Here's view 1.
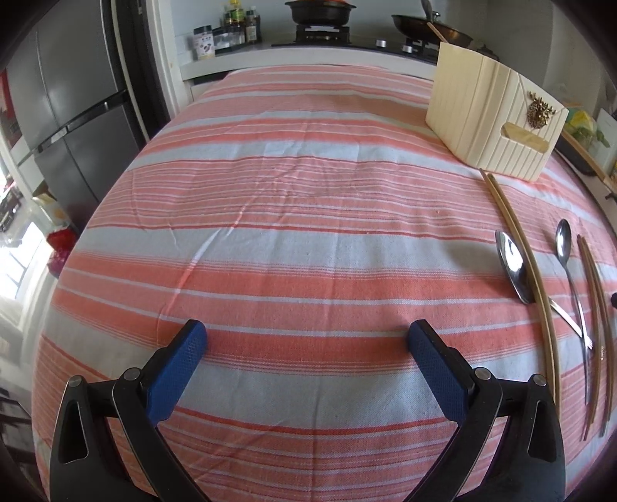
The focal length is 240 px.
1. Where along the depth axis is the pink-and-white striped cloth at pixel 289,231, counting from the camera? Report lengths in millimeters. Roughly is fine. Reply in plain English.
Maybe 143 mm.
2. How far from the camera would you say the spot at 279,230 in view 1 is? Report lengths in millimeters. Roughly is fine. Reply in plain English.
Its depth is about 144 mm.
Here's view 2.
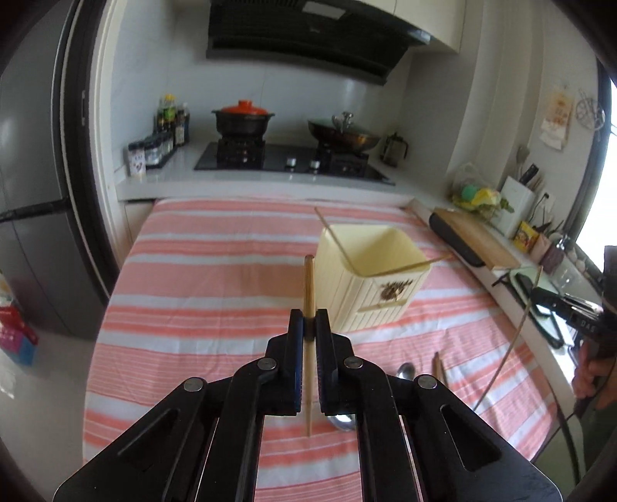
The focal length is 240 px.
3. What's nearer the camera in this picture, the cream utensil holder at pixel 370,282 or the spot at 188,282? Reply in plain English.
The cream utensil holder at pixel 370,282, by the look of it.
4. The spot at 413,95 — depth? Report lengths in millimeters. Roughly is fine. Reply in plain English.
The camera is 1006 mm from the spot at 413,95.
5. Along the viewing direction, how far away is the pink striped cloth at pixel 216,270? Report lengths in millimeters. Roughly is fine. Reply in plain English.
About 428 mm from the camera.
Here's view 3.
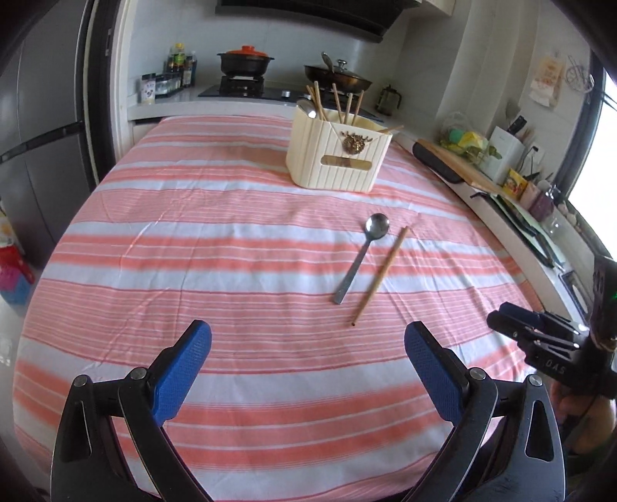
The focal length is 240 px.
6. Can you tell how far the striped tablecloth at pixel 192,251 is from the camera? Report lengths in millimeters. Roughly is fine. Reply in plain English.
I'd say 252 mm.
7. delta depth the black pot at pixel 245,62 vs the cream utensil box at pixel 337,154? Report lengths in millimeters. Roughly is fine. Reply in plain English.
It's 336 mm farther away.
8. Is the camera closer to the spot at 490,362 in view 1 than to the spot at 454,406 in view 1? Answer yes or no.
No
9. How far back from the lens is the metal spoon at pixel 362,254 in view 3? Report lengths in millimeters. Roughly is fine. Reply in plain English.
Looks like 310 mm.
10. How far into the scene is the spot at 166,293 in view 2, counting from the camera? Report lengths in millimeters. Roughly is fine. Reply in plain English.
The camera is 359 mm from the spot at 166,293 in view 2.
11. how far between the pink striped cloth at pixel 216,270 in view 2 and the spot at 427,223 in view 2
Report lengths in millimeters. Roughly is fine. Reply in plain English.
Around 704 mm, point to point.
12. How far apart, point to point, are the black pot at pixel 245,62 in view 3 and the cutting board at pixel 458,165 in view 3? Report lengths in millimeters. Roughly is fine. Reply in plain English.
Somewhere around 883 mm.
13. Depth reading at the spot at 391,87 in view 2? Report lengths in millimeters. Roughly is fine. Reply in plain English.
Maybe 1043 mm.
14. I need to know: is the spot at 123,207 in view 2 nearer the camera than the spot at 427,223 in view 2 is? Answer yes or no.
Yes
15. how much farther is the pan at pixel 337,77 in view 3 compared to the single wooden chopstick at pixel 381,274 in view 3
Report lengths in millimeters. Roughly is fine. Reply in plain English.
About 489 mm further away.
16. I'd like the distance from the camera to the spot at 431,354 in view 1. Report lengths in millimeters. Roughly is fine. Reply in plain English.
81 mm.
